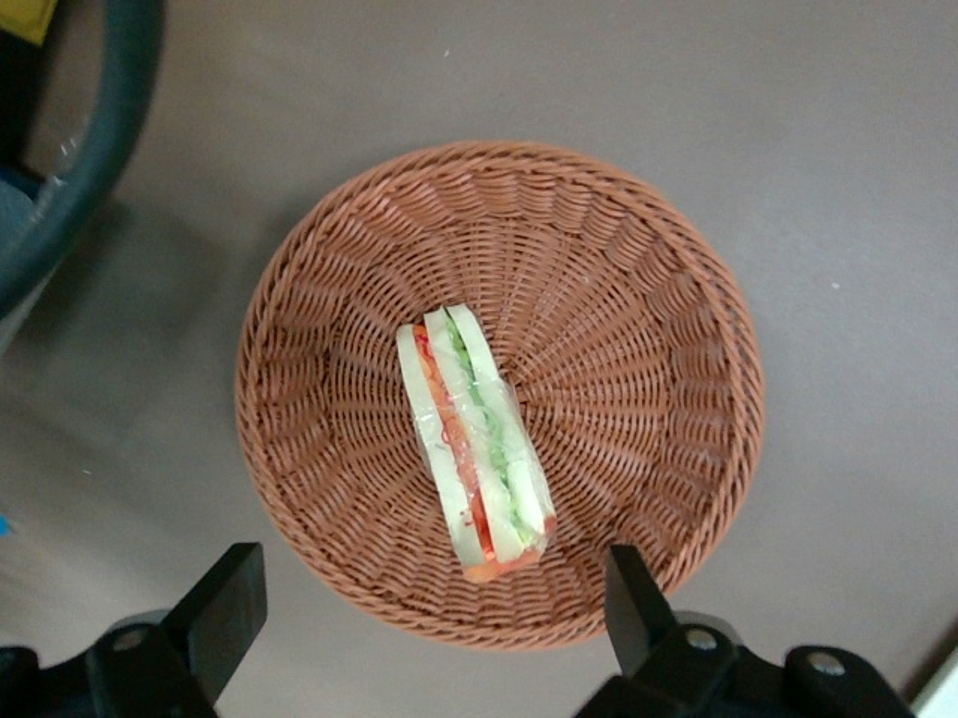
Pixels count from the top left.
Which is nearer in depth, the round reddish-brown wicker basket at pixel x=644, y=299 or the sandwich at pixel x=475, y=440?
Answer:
the sandwich
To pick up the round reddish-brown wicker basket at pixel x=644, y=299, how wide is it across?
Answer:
29.0 centimeters
